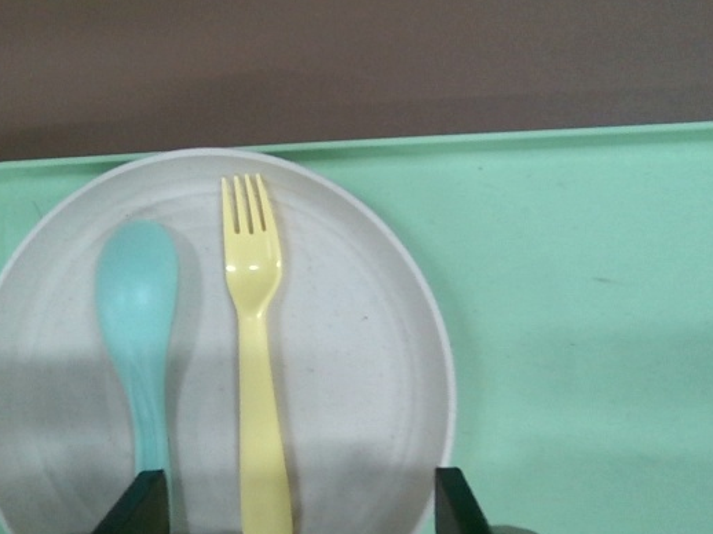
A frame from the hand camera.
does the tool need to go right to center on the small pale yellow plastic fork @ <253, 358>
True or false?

false

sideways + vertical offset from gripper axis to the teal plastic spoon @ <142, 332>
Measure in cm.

6.7 centimetres left; 3.7 centimetres up

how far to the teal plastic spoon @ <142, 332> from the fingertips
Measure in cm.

roughly 9.5 centimetres

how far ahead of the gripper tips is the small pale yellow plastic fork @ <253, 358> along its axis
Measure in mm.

roughly 63 millimetres

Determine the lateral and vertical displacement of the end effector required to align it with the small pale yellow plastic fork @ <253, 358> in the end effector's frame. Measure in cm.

2.3 centimetres left; 2.4 centimetres up

